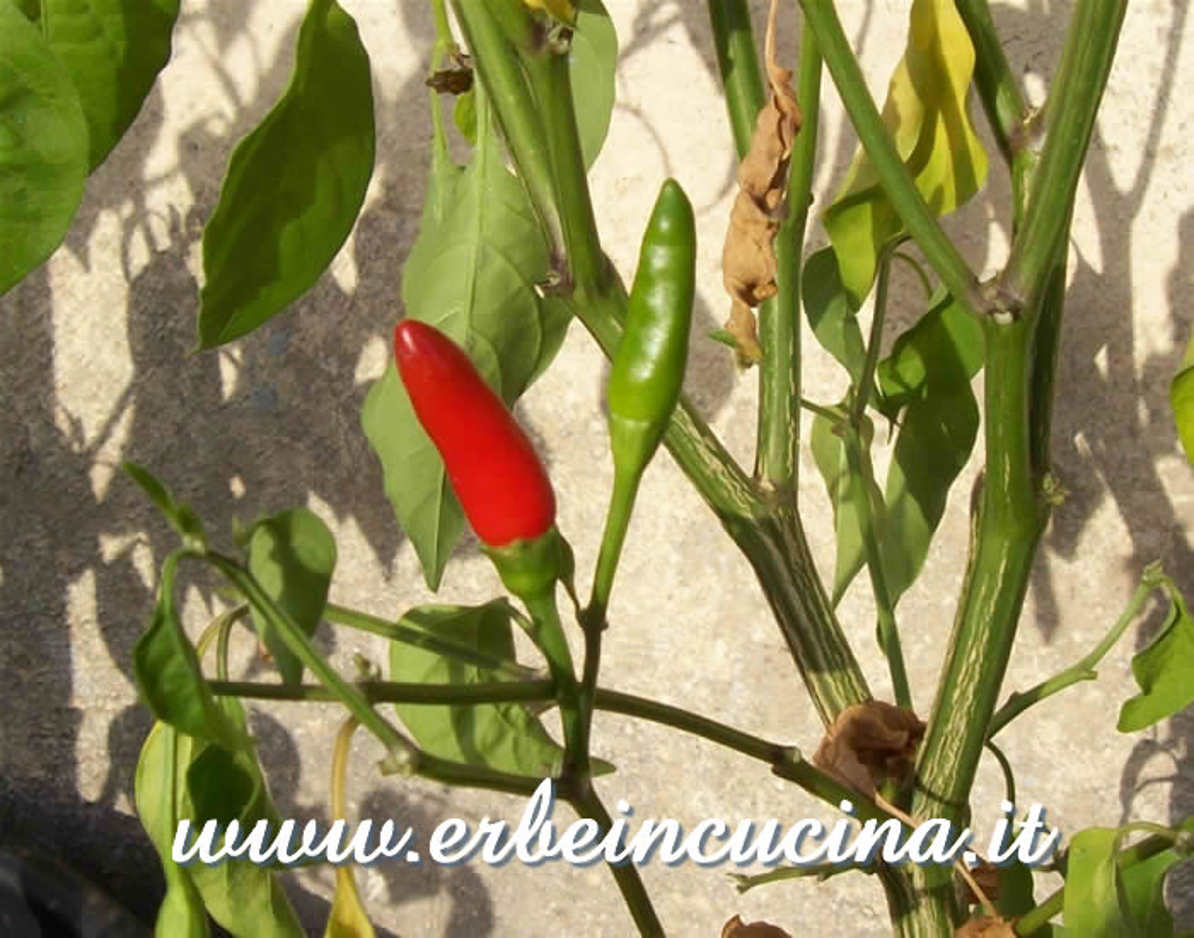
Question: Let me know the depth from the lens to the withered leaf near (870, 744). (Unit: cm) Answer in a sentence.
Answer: The depth of the withered leaf near (870, 744) is 29.7 centimetres.

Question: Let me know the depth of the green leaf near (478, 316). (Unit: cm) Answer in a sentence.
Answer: The depth of the green leaf near (478, 316) is 30.0 centimetres.

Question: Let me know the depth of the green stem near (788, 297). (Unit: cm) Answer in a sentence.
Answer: The depth of the green stem near (788, 297) is 29.4 centimetres.

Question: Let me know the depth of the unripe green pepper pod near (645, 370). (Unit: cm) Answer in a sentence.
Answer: The depth of the unripe green pepper pod near (645, 370) is 22.9 centimetres.

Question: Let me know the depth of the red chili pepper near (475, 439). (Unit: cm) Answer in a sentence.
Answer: The depth of the red chili pepper near (475, 439) is 23.6 centimetres.

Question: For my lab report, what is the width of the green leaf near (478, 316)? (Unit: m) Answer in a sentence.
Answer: A grasp on the green leaf near (478, 316) requires a jaw opening of about 0.021 metres.

